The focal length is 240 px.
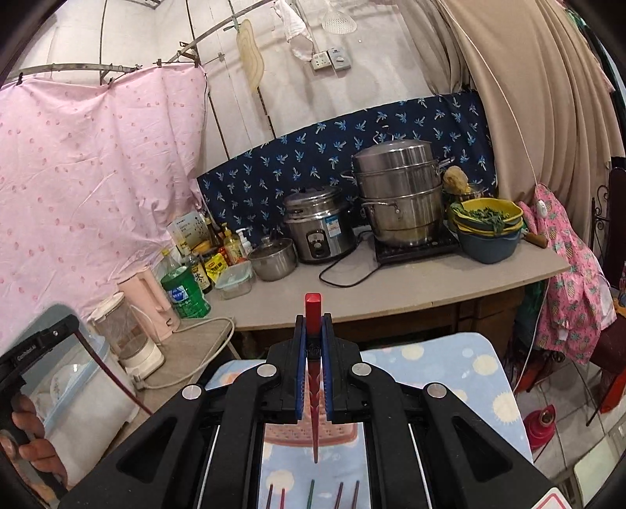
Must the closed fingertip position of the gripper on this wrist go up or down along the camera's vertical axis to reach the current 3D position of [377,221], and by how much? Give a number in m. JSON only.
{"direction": "up", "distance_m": 0.168}

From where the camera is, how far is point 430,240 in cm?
71.4

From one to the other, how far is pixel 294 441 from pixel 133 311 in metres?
0.579

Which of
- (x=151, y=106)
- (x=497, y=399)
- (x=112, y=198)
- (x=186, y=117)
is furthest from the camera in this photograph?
(x=186, y=117)

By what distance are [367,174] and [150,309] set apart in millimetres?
798

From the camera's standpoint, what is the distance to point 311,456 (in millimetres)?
312

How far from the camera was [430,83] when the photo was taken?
80.4 cm

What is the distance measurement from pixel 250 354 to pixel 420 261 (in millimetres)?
677

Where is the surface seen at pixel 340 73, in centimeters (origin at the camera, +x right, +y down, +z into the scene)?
(12.1, -89.3, 87.9)

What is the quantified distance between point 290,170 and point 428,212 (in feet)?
2.099

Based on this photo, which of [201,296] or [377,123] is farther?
[377,123]

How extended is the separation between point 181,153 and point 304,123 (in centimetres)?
61.7

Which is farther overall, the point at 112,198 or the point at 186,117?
the point at 186,117

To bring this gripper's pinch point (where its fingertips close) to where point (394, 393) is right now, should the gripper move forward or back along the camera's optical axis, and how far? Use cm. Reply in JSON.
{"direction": "back", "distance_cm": 7.2}

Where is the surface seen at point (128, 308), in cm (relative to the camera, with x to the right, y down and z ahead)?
(-53.9, 13.0, 54.0)

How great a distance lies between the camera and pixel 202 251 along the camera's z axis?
1060 mm

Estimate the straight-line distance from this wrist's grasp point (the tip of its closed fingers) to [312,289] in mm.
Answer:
642

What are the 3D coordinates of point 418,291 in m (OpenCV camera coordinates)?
(0.270, 0.075, 0.594)

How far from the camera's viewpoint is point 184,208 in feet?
3.566

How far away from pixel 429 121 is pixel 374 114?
9.59 inches

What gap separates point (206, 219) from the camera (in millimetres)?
1059

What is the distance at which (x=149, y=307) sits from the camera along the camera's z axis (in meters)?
0.633

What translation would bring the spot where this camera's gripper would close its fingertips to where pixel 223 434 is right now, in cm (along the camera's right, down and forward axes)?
(-2.2, 0.2, -8.7)

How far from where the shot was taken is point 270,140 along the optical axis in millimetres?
1085

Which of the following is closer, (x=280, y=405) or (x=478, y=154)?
(x=280, y=405)

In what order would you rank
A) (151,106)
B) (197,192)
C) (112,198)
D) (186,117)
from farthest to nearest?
(197,192) → (186,117) → (151,106) → (112,198)

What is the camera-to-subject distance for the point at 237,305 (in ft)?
2.666
